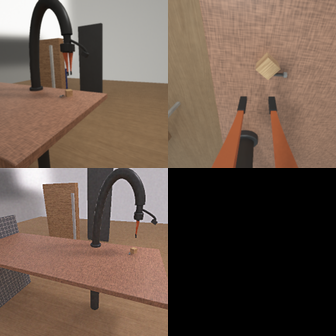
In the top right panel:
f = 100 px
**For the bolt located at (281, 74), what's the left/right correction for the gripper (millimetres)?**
Right: 51 millimetres

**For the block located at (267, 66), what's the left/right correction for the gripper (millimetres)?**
Right: 17 millimetres

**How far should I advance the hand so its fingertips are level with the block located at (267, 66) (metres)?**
0.082 metres

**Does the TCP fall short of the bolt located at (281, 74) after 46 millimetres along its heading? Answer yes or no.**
Yes

